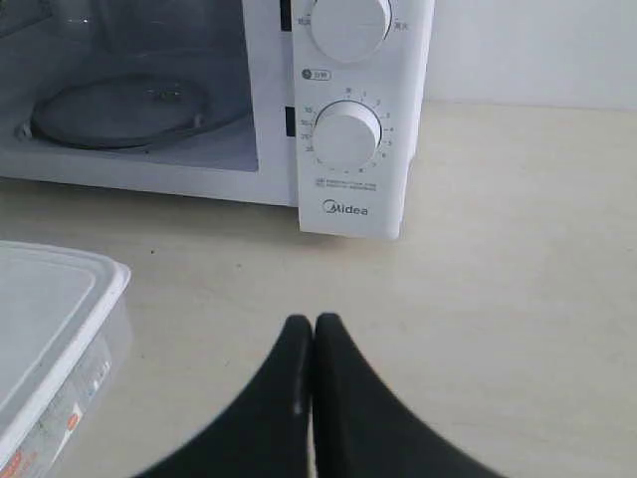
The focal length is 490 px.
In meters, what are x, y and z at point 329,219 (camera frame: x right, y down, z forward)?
(0.010, 0.001, 0.385)

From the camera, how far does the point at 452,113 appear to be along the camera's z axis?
0.63 metres

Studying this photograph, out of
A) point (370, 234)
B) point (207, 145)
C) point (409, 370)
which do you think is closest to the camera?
point (409, 370)

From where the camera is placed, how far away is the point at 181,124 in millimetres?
485

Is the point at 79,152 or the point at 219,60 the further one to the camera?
the point at 219,60

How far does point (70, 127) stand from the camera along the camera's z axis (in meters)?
0.48

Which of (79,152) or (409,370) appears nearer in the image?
(409,370)

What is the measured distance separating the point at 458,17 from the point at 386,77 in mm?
340

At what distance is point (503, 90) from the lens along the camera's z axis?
63.1 cm

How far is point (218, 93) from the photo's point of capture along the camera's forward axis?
53.5 centimetres

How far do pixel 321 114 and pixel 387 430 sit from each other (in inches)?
11.00

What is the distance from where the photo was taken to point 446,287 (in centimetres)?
37.4

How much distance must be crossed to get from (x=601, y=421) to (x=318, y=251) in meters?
0.22

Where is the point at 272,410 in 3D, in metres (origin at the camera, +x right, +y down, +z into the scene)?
(-0.007, 0.030, 0.076)

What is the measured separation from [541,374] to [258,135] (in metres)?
0.26

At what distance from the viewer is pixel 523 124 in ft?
1.96

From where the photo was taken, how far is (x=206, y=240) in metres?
0.42

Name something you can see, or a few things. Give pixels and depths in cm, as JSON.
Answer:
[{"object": "small red-and-white label", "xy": [72, 420], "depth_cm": 26.7}]
